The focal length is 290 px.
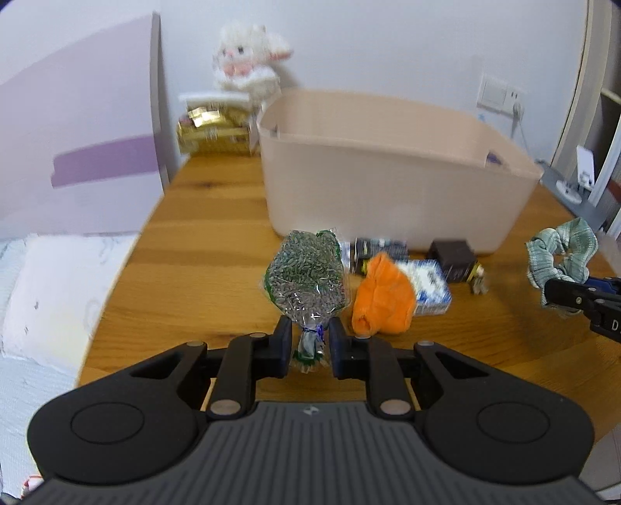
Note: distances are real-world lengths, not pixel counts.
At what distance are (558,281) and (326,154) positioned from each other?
0.210m

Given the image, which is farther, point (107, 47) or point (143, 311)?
point (107, 47)

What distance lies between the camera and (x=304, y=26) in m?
0.483

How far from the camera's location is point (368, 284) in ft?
0.741

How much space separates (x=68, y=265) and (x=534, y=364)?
94.3cm

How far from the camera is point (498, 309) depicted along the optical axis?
9.70 inches

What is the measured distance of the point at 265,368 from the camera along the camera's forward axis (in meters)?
0.094

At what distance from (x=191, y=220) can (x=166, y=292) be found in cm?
11.0

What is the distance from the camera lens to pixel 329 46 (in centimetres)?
52.0

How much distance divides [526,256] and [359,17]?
570 millimetres

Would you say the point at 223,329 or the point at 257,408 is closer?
the point at 257,408

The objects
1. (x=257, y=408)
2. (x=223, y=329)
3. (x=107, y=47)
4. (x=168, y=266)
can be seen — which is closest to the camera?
(x=257, y=408)

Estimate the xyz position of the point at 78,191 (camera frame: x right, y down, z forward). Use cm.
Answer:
(-62.0, -16.2, 57.2)

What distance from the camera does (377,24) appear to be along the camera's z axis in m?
0.480

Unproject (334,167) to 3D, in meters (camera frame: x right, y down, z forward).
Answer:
(0.018, -0.068, 0.223)

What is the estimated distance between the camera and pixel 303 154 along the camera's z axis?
0.717 ft

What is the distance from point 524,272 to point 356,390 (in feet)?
0.851

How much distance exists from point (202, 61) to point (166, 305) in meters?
0.566

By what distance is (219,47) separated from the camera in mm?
430

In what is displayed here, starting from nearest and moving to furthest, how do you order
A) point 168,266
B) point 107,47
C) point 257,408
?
1. point 257,408
2. point 168,266
3. point 107,47

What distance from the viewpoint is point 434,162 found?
0.689 feet

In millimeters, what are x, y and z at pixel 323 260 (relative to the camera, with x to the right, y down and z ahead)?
(6, 4, 169)

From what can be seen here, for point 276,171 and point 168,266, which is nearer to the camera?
point 276,171
